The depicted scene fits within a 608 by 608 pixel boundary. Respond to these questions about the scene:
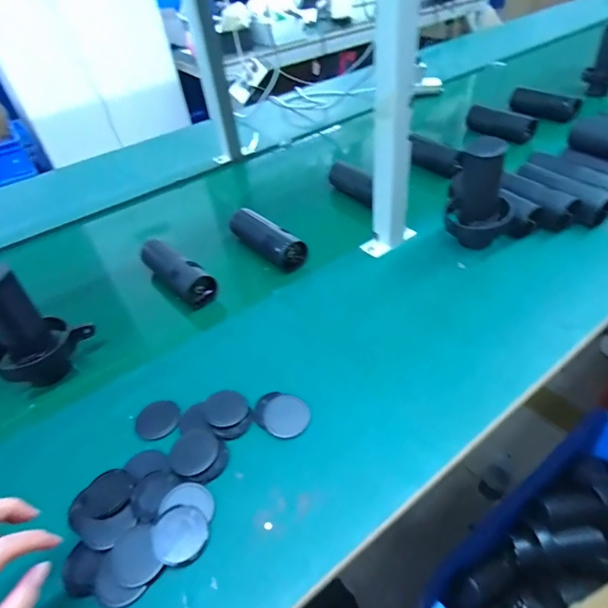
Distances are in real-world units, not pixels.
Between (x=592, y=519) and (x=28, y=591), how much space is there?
0.859m

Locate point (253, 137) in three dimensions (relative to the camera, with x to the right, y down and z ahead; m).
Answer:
(-0.139, -0.454, 1.130)

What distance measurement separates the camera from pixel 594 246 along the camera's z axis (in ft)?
2.145

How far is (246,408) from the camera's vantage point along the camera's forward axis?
0.484 metres

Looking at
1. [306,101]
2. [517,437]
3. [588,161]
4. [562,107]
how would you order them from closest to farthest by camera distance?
[588,161], [562,107], [517,437], [306,101]

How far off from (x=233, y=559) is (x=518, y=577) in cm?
60.6

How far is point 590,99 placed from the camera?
1.188m

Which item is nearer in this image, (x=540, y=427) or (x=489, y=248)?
(x=489, y=248)

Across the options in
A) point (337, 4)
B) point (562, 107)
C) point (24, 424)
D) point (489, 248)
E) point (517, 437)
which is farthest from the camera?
point (337, 4)

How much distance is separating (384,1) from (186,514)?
1.988ft

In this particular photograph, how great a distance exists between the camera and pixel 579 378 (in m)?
1.298

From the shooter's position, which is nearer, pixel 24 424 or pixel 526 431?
pixel 24 424

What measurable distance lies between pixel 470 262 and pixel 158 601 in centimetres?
59.6

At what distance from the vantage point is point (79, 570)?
379 mm

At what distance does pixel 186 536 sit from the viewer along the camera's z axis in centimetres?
38.8

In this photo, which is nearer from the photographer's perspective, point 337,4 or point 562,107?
point 562,107

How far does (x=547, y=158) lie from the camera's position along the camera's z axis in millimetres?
792

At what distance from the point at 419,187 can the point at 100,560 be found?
756mm

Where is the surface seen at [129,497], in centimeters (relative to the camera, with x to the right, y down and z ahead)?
(-17.5, 19.4, 41.5)

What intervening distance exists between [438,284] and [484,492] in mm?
664

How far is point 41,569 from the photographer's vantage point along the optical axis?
311 millimetres

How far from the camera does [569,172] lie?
2.427 feet

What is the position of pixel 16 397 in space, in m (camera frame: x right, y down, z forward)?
(-0.378, 0.124, 0.545)
